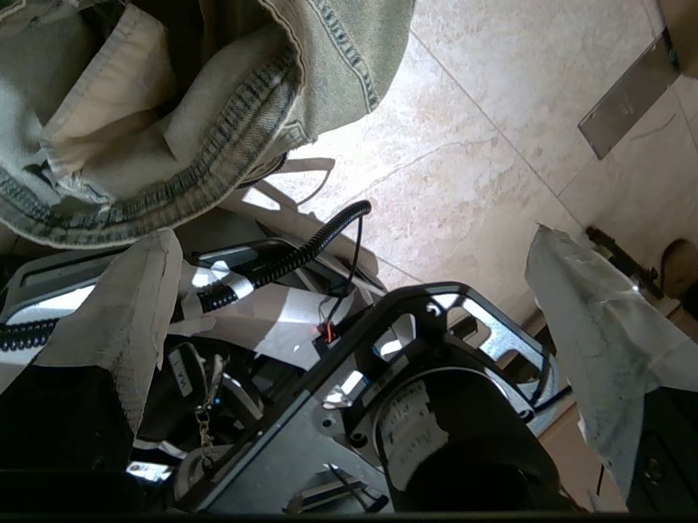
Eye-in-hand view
Checking: how far is point (x=6, y=269) from my camera right now? roughly 59.0 centimetres
Work out how far point (x=414, y=330) is from the camera's viewpoint. roughly 30.5 centimetres
Which is at less depth: point (x=75, y=288) or point (x=368, y=327)? point (x=368, y=327)
the depth at point (x=319, y=422)? roughly 31.9 centimetres
Distance, point (x=368, y=327) to point (x=75, y=288)? roughly 32.4 centimetres
depth of point (x=430, y=407) roughly 26.3 centimetres
Compute the norm of the vector from point (x=414, y=330) to point (x=361, y=390). roughly 5.3 centimetres
the depth at point (x=361, y=390)? roughly 31.1 centimetres
